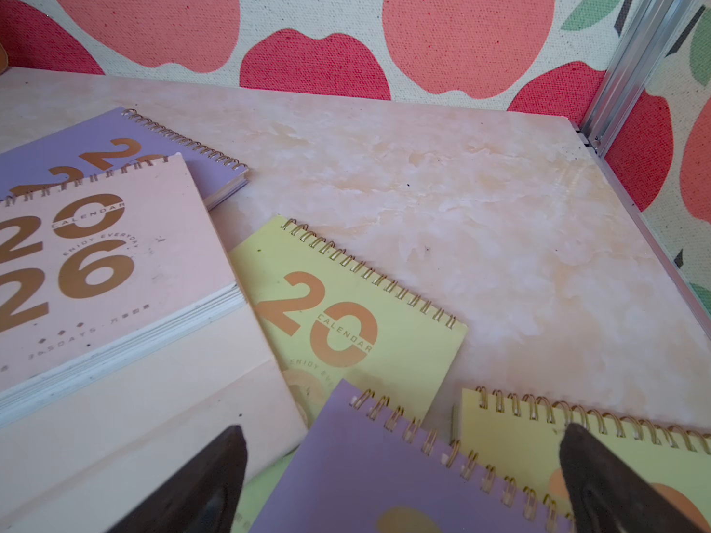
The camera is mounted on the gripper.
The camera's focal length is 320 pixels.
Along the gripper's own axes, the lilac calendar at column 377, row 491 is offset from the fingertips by 10 millimetres to the left, 46 millimetres down and 14 millimetres forward.
